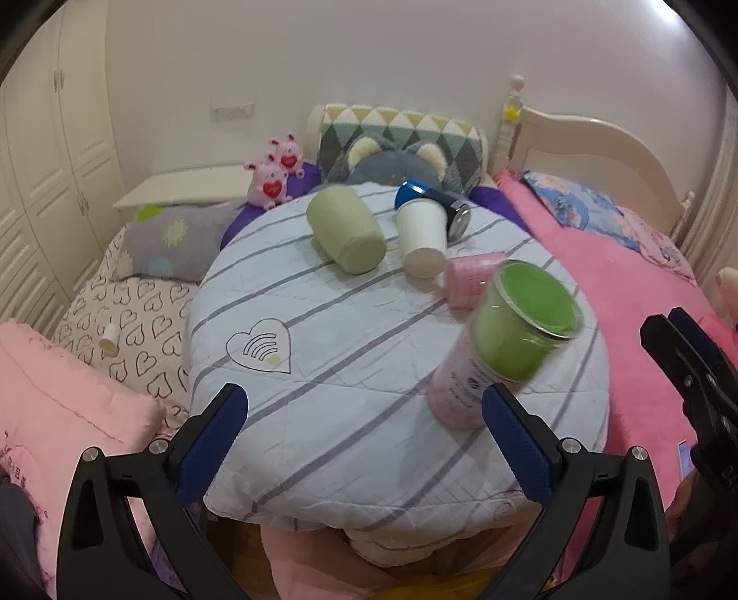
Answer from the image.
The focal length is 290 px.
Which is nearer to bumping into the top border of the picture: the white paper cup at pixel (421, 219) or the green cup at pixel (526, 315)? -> The white paper cup.
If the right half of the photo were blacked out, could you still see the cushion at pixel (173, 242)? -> Yes.
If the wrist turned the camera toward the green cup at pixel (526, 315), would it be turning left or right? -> Right.
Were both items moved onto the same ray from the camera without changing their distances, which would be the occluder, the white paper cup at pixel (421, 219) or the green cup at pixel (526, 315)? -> The green cup.
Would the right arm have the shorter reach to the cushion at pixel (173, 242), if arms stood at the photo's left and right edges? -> No.
